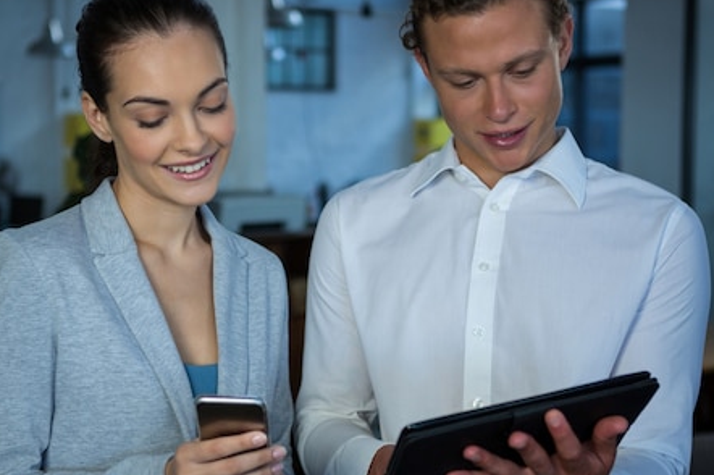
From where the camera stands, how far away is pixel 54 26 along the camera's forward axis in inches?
432

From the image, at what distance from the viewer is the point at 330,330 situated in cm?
164

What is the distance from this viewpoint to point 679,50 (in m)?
8.34

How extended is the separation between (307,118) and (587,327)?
1312cm

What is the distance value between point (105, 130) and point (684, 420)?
88cm

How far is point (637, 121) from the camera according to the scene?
8610 mm

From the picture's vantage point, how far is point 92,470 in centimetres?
147

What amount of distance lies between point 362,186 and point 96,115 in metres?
0.40

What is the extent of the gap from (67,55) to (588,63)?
5950mm

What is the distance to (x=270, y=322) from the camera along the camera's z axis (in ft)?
5.49

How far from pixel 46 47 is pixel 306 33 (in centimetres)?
463

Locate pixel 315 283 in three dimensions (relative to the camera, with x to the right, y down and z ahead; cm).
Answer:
(-6, 7, 168)

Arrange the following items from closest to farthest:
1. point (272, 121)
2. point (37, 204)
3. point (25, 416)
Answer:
point (25, 416) < point (37, 204) < point (272, 121)

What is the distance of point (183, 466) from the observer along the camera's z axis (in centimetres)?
133

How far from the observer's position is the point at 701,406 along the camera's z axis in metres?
4.49

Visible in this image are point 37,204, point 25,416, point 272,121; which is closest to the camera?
point 25,416

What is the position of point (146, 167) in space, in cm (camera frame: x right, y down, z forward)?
(-29, -10, 154)

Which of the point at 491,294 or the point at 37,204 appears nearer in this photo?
the point at 491,294

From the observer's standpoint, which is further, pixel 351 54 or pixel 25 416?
pixel 351 54

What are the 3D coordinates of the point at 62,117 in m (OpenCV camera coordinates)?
(-3.37, -1.38, 12.95)

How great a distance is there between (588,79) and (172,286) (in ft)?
40.4

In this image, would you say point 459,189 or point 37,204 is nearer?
point 459,189

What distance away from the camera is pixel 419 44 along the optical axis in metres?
1.63
